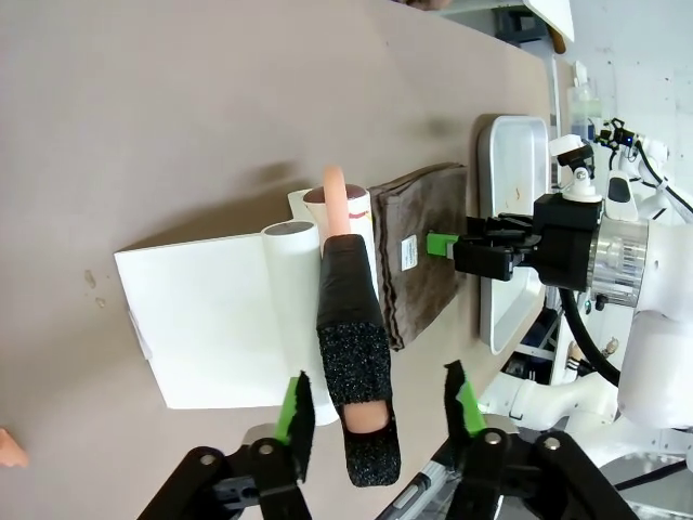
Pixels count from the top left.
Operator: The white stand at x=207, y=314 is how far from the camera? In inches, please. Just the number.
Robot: 7.7
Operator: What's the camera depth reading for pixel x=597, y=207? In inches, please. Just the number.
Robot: 11.8
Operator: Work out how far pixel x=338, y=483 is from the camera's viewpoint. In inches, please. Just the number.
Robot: 14.7
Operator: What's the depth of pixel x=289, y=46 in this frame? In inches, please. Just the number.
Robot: 9.6
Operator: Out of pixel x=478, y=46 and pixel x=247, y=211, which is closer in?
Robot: pixel x=247, y=211
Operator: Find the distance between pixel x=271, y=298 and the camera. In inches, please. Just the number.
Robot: 7.2
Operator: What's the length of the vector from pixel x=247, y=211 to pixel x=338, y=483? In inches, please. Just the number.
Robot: 11.8
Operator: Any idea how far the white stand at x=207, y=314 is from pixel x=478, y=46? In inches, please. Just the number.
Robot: 19.1
